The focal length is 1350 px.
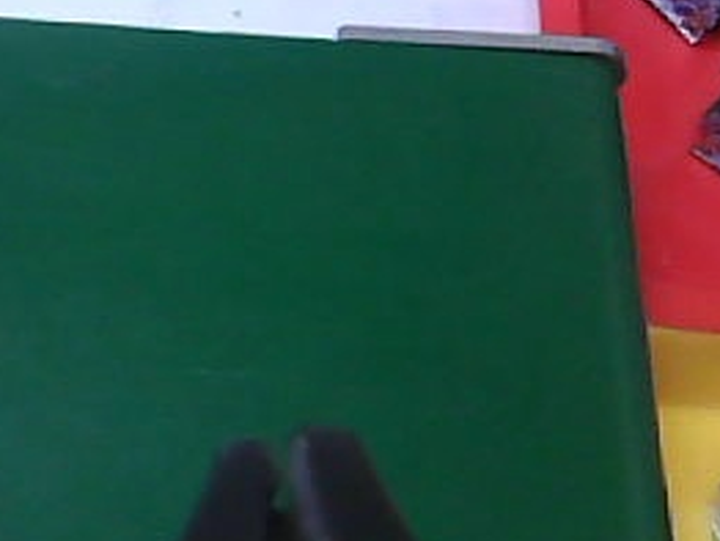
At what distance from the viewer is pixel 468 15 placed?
454mm

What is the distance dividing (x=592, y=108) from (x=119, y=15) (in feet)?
0.543

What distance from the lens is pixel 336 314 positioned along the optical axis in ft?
1.068

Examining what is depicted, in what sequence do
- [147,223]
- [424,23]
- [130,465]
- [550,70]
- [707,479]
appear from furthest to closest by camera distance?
[424,23], [707,479], [550,70], [147,223], [130,465]

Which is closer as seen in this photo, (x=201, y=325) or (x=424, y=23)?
(x=201, y=325)

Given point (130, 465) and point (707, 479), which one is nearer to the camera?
point (130, 465)

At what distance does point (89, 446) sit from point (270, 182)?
8.0cm

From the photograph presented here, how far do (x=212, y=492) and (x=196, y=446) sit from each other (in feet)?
0.684

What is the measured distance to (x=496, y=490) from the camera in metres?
0.312

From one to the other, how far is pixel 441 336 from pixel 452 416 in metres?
0.020

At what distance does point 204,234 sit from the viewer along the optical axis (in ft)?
1.082

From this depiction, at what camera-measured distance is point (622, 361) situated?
33.0cm

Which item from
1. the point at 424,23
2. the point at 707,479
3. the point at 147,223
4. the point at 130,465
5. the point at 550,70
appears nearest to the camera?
the point at 130,465

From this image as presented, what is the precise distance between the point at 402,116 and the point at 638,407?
0.093 metres

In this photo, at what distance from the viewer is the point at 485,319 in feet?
1.082

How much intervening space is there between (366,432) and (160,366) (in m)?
0.050

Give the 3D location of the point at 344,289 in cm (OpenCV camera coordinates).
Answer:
(-0.4, 0.5, 32.9)

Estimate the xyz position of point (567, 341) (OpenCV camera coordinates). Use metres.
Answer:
(0.049, 0.017, 0.330)

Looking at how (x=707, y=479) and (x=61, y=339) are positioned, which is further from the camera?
(x=707, y=479)

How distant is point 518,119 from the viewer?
1.164 feet

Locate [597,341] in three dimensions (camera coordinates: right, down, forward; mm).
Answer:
(57, 17, 331)

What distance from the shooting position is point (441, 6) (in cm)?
45.4

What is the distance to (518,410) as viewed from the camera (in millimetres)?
321
